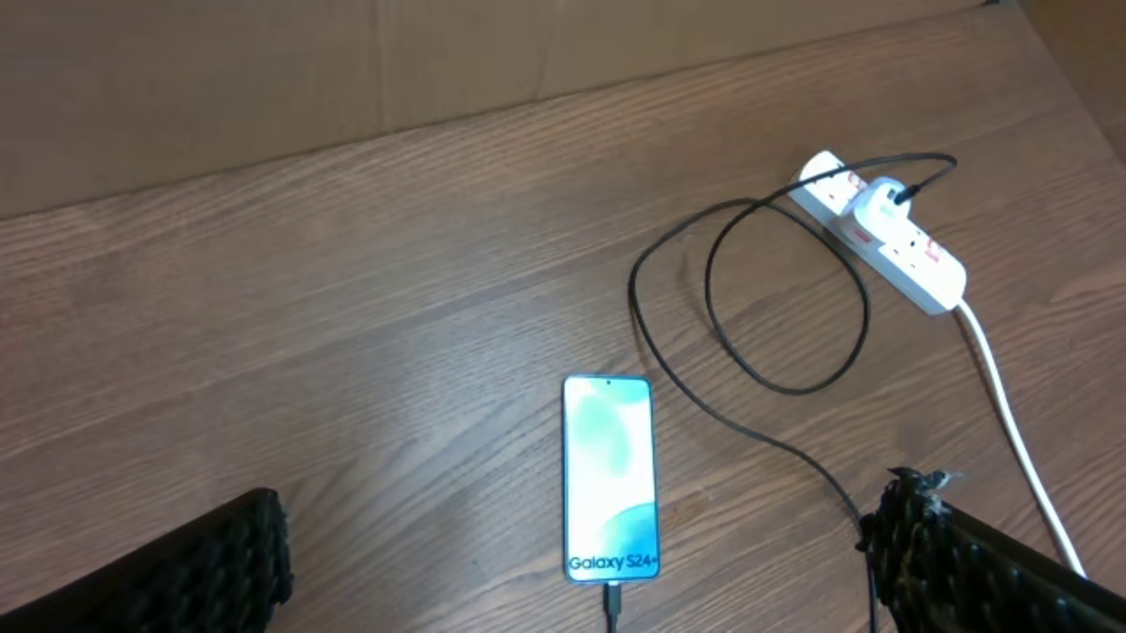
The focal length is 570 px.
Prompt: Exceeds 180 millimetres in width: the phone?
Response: no

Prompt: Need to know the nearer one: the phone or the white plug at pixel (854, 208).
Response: the phone

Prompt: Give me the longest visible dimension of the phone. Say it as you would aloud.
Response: one hundred fifty-six millimetres

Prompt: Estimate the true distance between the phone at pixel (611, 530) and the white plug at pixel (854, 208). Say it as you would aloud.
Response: three hundred seventy-six millimetres

